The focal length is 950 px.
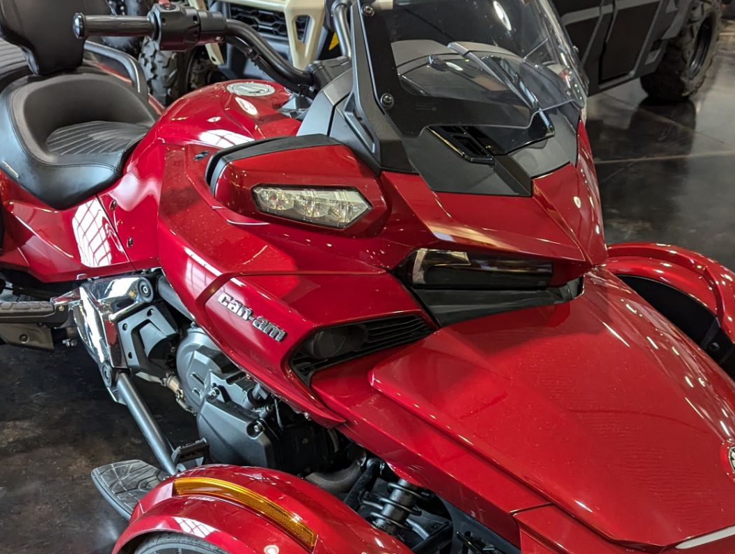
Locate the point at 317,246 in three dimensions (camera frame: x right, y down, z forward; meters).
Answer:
(-0.09, -0.05, 1.65)

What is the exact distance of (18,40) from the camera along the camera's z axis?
2.62 m

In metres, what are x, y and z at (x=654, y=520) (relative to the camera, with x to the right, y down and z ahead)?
(0.45, 0.38, 1.49)

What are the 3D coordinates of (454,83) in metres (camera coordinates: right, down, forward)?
(0.16, -0.35, 1.78)

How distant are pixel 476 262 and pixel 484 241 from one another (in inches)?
2.1

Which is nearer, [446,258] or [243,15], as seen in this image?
[446,258]

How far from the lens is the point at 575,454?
1.54m

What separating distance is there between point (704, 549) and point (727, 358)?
893mm

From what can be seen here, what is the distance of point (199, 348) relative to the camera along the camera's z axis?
6.45 ft

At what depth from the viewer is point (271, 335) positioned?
5.42 feet

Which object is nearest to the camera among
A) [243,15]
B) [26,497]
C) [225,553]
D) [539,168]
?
[225,553]

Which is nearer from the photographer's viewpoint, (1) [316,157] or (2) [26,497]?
(1) [316,157]

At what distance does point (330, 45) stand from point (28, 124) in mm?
2321

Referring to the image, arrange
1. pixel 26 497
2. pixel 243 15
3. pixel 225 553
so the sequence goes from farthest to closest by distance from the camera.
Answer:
pixel 243 15 > pixel 26 497 > pixel 225 553

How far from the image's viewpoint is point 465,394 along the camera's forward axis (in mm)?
1608

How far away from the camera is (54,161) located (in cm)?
244

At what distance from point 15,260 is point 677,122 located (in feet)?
15.7

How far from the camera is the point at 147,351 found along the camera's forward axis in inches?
84.9

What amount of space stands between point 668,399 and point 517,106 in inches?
23.9

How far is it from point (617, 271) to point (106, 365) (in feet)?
4.28

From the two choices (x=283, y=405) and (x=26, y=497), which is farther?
(x=26, y=497)

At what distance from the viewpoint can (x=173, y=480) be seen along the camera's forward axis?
5.32 feet

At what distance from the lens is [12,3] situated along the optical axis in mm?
2585
